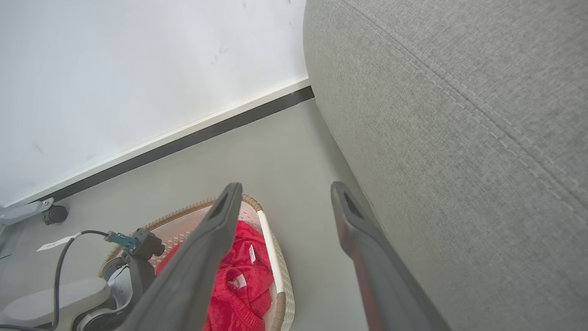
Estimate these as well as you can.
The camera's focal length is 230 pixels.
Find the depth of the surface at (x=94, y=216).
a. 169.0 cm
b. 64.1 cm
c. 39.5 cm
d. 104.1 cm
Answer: b
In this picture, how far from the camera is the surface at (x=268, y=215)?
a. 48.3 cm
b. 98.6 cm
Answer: a
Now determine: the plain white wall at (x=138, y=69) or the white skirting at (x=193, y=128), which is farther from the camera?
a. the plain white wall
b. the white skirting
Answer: b
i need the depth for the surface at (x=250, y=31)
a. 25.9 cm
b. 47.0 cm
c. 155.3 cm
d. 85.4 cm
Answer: b
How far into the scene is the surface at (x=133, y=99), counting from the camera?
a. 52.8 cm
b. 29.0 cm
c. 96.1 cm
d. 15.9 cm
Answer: a
